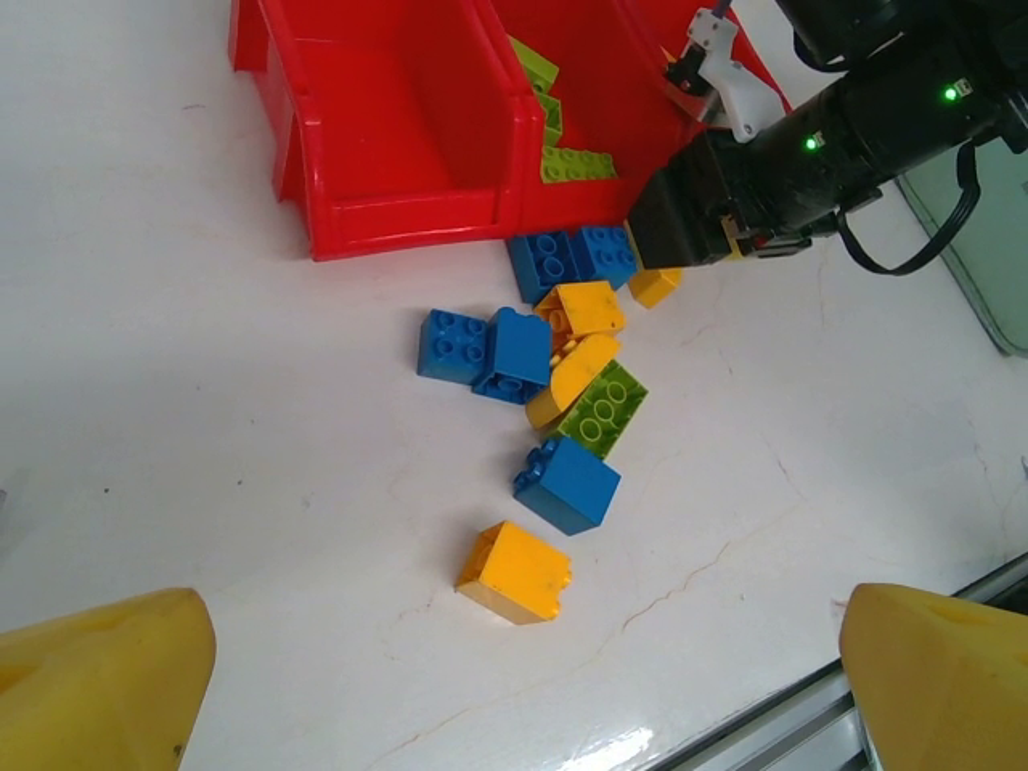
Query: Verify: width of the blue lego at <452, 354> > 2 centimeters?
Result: Yes
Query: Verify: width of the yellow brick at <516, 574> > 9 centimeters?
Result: No
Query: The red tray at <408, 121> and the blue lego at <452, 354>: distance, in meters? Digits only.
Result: 0.171
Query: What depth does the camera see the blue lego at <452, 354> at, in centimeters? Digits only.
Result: 32.3
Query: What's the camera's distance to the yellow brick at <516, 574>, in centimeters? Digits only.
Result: 28.5
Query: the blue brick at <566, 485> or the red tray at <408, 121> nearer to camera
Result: blue brick
